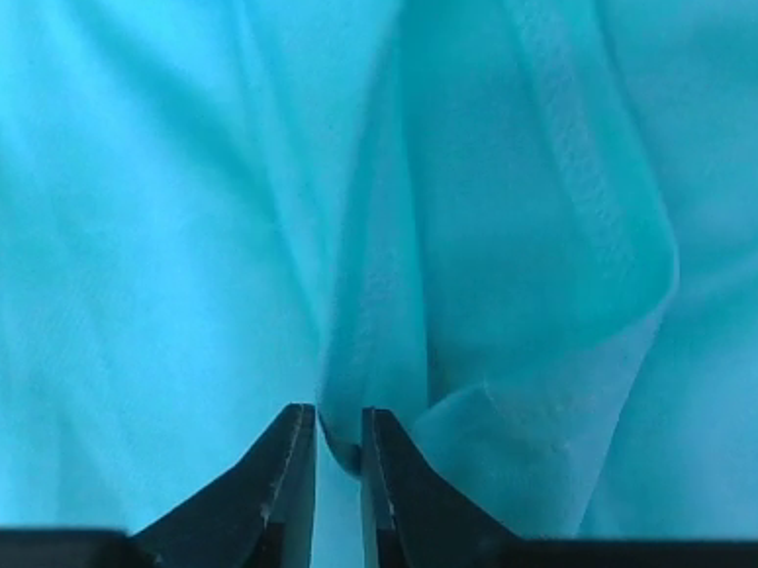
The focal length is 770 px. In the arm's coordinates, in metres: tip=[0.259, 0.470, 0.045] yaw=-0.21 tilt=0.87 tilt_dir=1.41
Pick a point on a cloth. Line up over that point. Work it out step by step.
Cloth: at (565, 163)
Where the gripper would land: (337, 419)
Error right in the image ≈ 0.047 m
Error up in the image ≈ 0.053 m
Image right, in the arm's axes = (cos(yaw), sin(yaw)) = (cos(-0.21), sin(-0.21)) = (0.978, -0.208)
Image up, in the arm's axes = (-sin(yaw), cos(yaw)) = (0.208, 0.978)
Move = error right × image right + error up × image up = 0.047 × (0.978, -0.208) + 0.053 × (0.208, 0.978) = (0.057, 0.042) m
Goal = tip + move = (0.259, 0.470) + (0.057, 0.042) = (0.316, 0.512) m
Distance to move = √(0.057² + 0.042²) = 0.071 m
Already lined up (within 0.02 m)? 0.071 ≥ 0.02, so no
